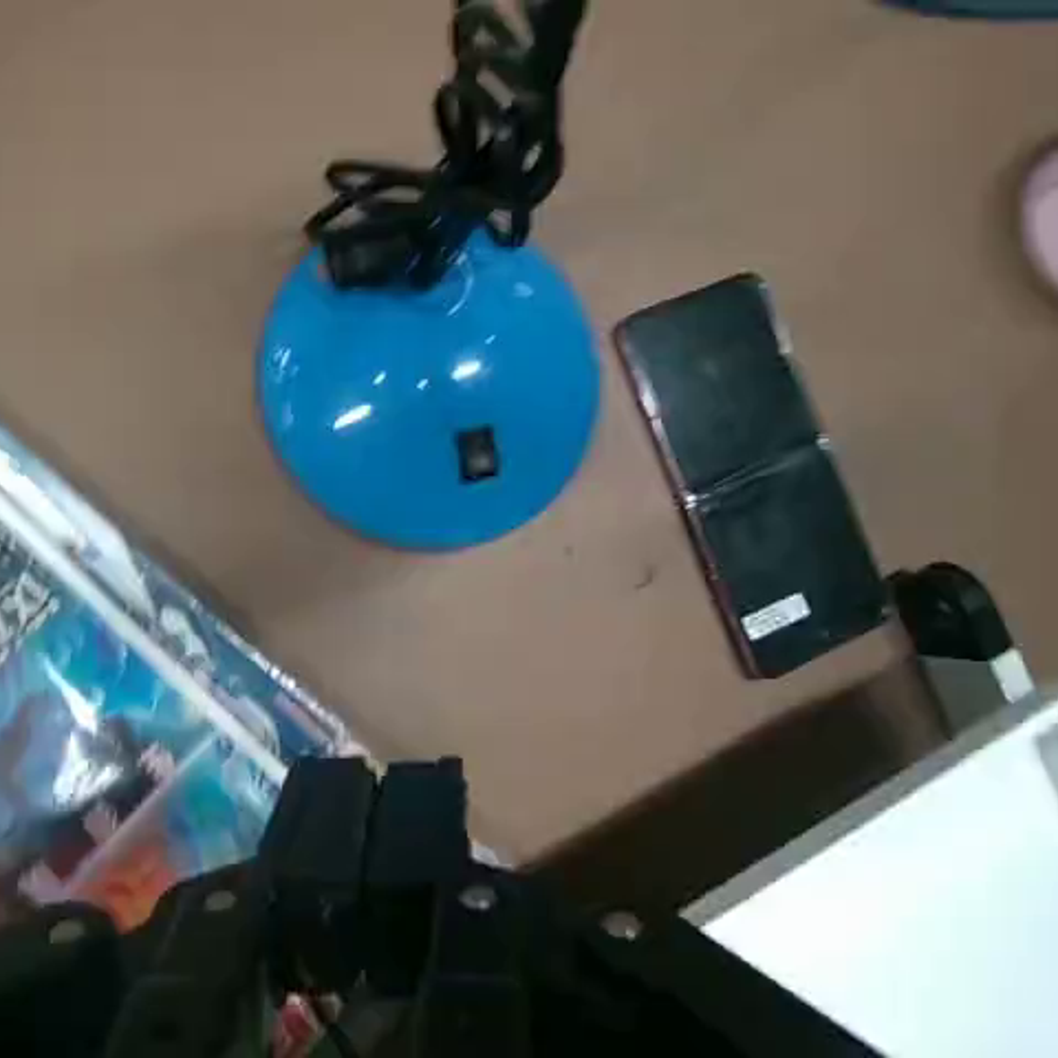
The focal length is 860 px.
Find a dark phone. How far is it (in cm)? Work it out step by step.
Position in the image: (772, 523)
Opposite edges: (684, 296), (822, 651)
Apparent span = √((822 - 684)² + (651 - 296)²) = 381 px
True span ≈ 16.6 cm
Distance = focal length × true span / apparent span = 860 × 16.6 / 381 = 37.5 cm
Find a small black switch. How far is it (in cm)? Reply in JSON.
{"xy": [479, 461], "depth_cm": 31.7}
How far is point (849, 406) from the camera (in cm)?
38.9
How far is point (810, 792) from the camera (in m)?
0.377
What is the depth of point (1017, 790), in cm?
26.2
